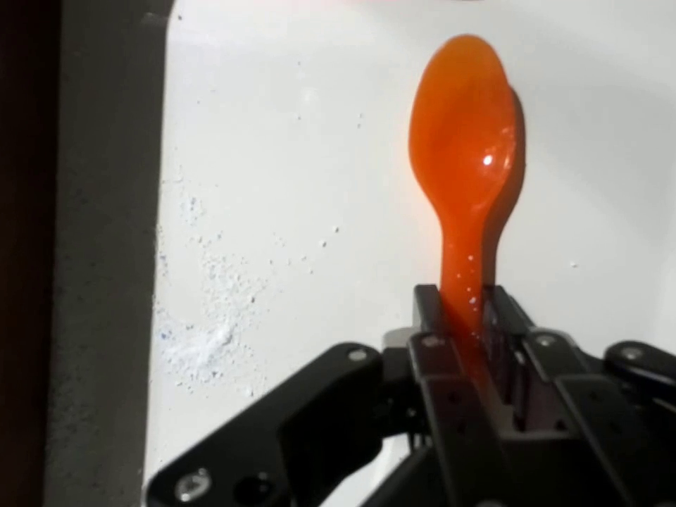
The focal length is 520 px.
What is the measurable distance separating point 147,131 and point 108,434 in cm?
10.5

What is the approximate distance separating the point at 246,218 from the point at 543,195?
0.331ft

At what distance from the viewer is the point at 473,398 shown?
0.096 meters

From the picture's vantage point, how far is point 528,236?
17.3 cm

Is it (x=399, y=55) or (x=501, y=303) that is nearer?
(x=501, y=303)

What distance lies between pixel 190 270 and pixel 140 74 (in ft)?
0.217

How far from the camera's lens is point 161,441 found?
0.184m

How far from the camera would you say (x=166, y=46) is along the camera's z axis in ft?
0.568

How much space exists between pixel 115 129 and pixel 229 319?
0.073 meters

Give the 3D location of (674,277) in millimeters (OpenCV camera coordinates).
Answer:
(115, 8, 171)

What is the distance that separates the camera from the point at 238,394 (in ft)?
0.596

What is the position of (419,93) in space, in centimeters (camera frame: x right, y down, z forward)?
(2.6, -5.2, 16.6)

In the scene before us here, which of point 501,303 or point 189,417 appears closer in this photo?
point 501,303

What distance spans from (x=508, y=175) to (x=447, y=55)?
0.042m

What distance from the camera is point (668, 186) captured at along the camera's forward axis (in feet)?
0.553

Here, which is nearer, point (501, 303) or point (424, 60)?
point (501, 303)

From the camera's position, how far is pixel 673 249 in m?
0.170

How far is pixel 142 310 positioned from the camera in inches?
7.11

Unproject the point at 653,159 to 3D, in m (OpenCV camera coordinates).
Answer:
(0.107, -0.032, 0.168)

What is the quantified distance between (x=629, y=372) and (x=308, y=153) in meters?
0.114

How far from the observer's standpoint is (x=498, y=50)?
0.169 m
